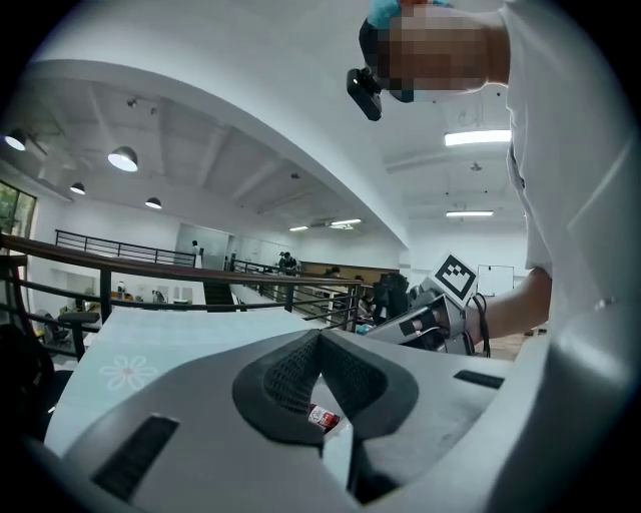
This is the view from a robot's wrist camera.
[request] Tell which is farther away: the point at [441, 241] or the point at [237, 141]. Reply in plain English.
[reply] I'd go with the point at [441, 241].
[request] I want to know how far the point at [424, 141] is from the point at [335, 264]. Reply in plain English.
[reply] It comes to 4.73 m.
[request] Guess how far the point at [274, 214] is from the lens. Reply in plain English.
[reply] That's 6.48 m.
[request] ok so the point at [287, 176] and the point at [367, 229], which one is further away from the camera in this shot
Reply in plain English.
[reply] The farther one is the point at [367, 229].
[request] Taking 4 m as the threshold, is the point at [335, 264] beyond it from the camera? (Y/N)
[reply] Y
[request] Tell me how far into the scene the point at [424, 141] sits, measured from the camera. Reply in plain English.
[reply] Approximately 2.09 m.
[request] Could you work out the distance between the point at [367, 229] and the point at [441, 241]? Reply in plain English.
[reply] It comes to 2.60 m.
